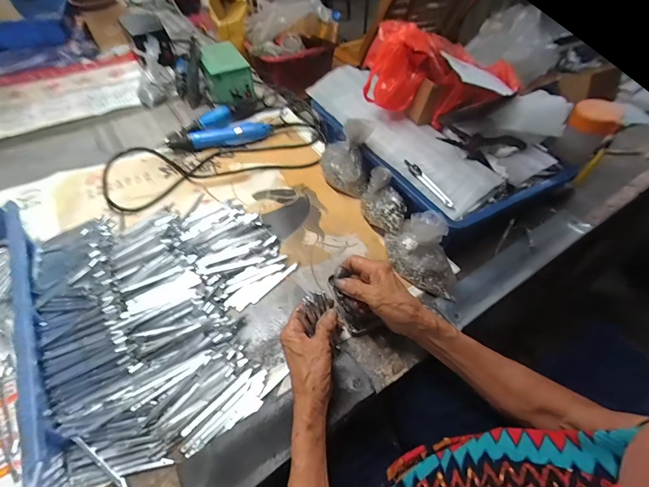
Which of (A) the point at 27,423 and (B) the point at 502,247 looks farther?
(B) the point at 502,247

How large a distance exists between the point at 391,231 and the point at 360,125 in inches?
7.44

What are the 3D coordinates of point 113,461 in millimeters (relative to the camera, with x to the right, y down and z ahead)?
(-214, 222, 330)

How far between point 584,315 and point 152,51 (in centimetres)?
152.6

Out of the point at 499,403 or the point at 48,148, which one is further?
the point at 48,148

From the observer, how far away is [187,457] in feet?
1.107

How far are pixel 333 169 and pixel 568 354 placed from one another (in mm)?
1200

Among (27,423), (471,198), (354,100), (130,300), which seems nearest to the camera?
(27,423)

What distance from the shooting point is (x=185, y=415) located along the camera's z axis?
1.159ft

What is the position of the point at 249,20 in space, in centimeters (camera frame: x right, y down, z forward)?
(-26.4, -78.5, 113.9)

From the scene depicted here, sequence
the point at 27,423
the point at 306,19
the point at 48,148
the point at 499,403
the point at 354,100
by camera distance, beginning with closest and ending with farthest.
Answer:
the point at 27,423 < the point at 499,403 < the point at 354,100 < the point at 48,148 < the point at 306,19

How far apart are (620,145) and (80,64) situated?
1.490 metres

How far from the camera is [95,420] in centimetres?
34.4

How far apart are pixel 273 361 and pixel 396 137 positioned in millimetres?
410

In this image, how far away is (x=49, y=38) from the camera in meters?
1.145

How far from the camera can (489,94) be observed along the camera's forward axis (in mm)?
538

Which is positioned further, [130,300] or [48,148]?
[48,148]

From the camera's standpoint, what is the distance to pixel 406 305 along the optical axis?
35.9 centimetres

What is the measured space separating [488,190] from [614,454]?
0.326 meters

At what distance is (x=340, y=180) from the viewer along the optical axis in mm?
596

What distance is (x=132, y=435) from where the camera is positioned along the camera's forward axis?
0.337 m

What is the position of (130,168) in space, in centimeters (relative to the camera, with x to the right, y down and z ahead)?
(-39.1, -15.1, 65.3)

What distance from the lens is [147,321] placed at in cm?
40.3
